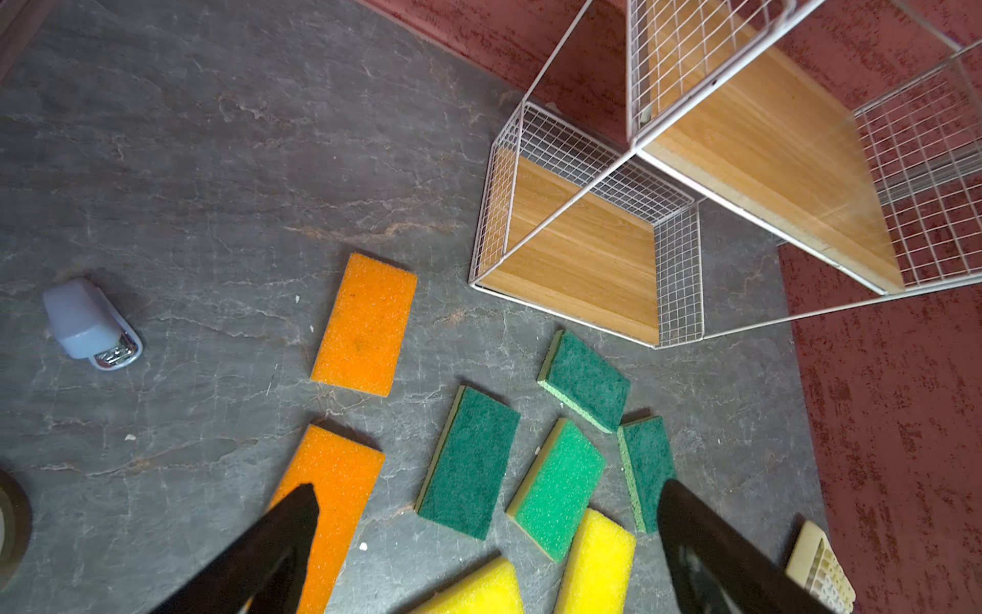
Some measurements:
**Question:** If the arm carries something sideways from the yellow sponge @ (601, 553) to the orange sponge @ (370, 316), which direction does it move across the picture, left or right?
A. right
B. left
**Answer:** B

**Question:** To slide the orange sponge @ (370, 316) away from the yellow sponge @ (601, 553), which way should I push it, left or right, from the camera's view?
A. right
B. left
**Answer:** B

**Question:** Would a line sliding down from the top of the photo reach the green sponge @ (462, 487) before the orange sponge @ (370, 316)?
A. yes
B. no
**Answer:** B

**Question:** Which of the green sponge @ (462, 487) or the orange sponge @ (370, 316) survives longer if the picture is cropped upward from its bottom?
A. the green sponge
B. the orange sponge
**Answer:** B

